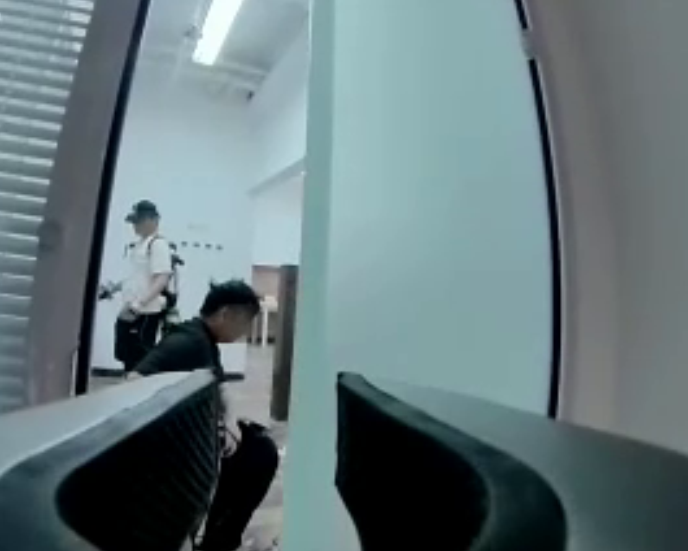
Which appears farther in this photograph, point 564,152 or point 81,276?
point 564,152

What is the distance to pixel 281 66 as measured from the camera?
12.545ft

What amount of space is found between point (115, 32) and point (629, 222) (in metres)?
1.201

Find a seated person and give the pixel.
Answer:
[214,339]

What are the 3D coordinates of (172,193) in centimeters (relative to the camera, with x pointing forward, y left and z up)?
(406.1, 192.1, 87.1)

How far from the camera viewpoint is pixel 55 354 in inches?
14.04

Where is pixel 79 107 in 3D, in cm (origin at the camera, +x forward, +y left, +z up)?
(34.7, 29.5, 17.7)

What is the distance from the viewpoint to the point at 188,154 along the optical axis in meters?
4.119

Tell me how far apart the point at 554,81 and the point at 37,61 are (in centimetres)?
109.3

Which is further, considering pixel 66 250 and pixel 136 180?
pixel 136 180

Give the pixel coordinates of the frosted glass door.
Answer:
(427,107)

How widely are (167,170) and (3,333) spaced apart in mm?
4193

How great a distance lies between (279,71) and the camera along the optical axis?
3.899m

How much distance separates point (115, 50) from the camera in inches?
14.25

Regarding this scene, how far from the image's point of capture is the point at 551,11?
3.033ft

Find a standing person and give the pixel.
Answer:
[141, 266]

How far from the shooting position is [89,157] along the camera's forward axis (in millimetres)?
360

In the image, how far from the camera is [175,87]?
3951 mm

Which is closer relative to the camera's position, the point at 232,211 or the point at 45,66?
the point at 45,66

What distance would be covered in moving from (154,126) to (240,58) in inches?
49.85
